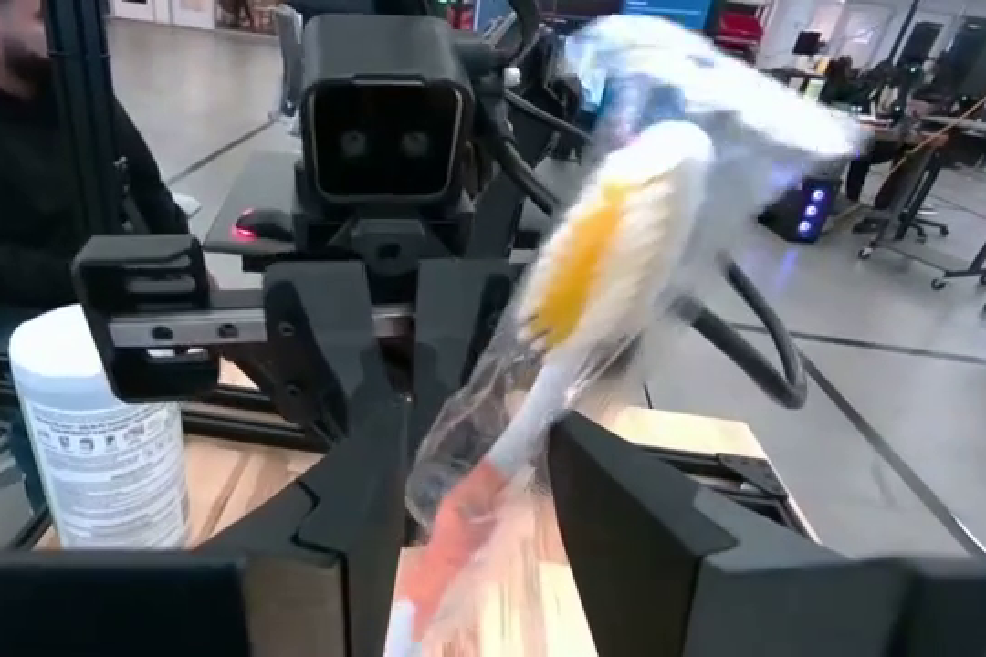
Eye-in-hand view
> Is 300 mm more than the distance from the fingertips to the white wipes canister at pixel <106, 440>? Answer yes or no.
No.
